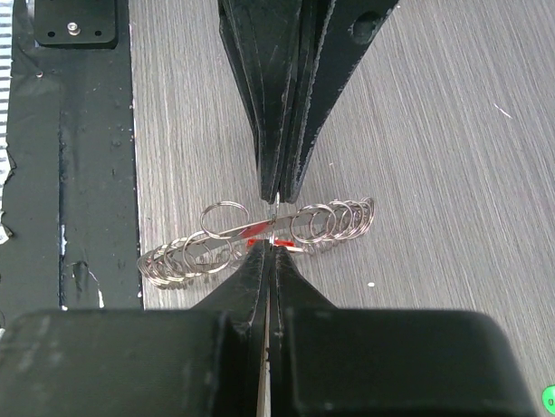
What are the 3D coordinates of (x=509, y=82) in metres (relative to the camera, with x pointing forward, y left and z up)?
(0.384, -0.252, 0.137)

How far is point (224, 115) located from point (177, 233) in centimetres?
11.7

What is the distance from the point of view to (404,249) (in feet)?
1.043

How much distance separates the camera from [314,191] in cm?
32.1

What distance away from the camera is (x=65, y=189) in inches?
11.45

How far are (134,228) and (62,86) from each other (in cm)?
14.7

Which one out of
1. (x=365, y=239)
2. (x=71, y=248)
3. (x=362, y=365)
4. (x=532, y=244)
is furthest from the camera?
(x=532, y=244)

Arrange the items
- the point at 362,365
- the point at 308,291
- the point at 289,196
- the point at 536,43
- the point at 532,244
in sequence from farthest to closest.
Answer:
the point at 536,43
the point at 532,244
the point at 289,196
the point at 308,291
the point at 362,365

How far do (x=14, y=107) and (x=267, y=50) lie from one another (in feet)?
1.000

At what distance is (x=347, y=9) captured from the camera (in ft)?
0.293

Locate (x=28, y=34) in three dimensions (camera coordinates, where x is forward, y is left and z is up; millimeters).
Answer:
(320, 228, 159)

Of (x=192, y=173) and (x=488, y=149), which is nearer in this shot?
(x=192, y=173)

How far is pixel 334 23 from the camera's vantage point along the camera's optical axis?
93 millimetres

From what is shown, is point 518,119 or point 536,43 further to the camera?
point 536,43

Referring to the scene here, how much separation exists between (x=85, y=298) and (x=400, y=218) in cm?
27.4

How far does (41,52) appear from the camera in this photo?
0.317 m

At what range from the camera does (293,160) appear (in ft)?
0.435

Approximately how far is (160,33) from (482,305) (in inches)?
15.44

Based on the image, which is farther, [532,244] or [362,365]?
[532,244]

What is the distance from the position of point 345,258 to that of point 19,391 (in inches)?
11.48

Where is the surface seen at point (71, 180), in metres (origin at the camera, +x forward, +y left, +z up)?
(0.293, 0.172, 0.023)

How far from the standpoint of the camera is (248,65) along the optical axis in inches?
4.09

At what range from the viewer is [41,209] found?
28.3 centimetres
